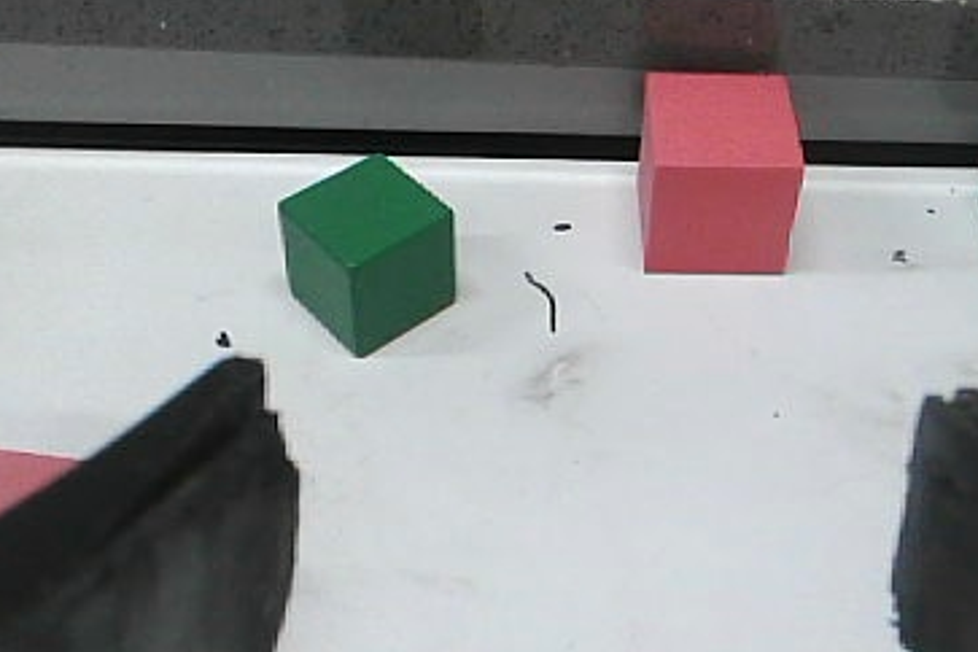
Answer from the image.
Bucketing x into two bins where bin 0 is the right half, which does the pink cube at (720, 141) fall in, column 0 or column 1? column 0
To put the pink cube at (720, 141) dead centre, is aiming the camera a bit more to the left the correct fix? no
